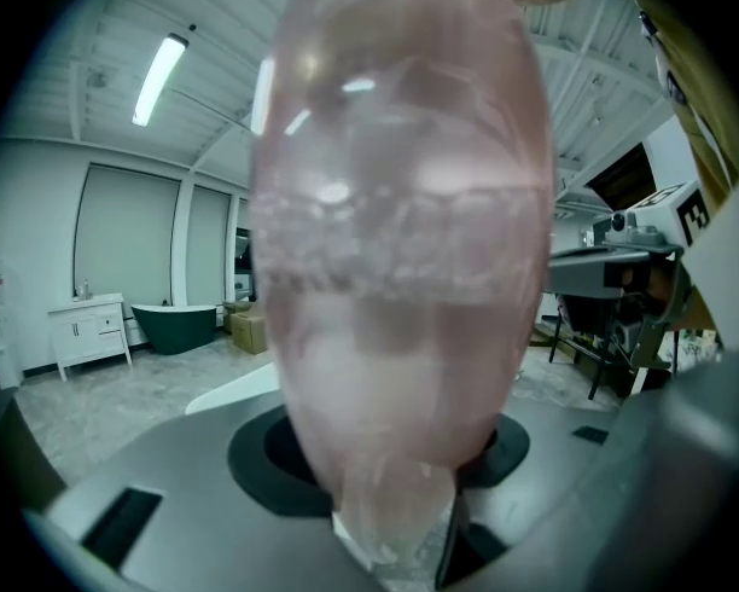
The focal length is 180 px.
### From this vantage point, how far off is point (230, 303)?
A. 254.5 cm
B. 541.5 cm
A.

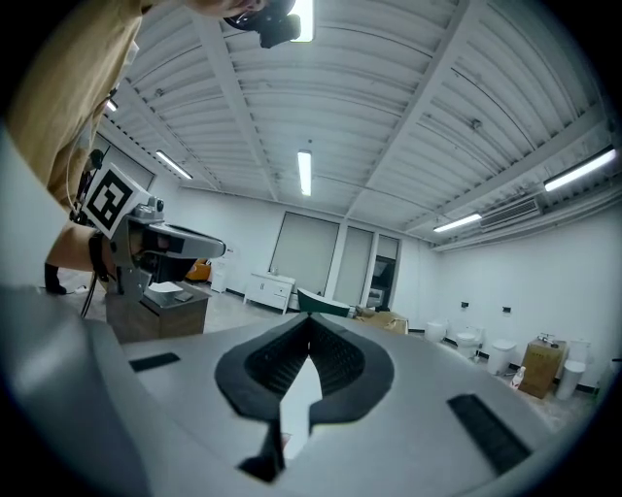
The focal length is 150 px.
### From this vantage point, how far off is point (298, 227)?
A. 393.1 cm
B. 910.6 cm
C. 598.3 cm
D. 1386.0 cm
A.

